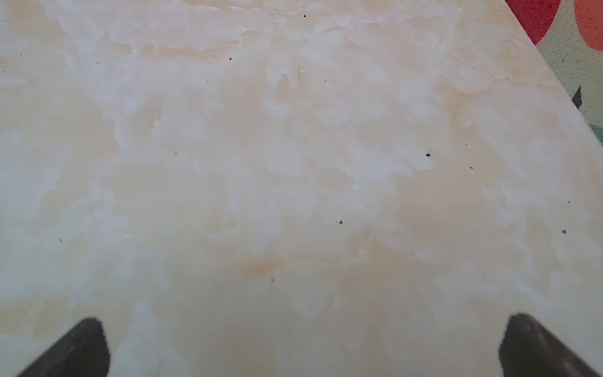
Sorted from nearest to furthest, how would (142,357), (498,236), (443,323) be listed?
1. (142,357)
2. (443,323)
3. (498,236)

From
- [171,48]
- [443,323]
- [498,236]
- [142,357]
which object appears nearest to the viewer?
[142,357]

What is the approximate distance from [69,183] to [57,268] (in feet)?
0.120

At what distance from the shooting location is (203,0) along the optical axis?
26.8cm

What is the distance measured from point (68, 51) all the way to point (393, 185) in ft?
0.639

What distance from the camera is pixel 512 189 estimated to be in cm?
22.6

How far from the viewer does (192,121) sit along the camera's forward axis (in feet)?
0.704

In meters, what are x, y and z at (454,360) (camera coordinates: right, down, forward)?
(0.061, 0.062, 0.178)

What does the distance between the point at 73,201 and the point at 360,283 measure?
0.129 metres

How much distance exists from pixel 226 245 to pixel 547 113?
0.714ft

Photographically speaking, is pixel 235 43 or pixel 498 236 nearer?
pixel 498 236

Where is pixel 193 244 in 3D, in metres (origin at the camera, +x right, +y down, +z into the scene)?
(-0.046, 0.021, 0.183)

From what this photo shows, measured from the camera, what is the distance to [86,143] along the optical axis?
19.8 cm

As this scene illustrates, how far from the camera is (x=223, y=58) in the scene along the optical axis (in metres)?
0.242

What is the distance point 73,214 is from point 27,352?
49mm

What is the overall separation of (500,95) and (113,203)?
0.780ft

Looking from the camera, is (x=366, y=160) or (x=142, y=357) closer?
(x=142, y=357)

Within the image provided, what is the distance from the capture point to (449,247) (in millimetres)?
203

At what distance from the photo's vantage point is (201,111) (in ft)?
0.719

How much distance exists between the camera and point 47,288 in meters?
0.166

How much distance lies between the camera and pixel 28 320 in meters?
0.160

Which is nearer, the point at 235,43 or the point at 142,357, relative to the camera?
the point at 142,357

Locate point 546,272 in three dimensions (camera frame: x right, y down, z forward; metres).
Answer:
(0.116, 0.035, 0.204)
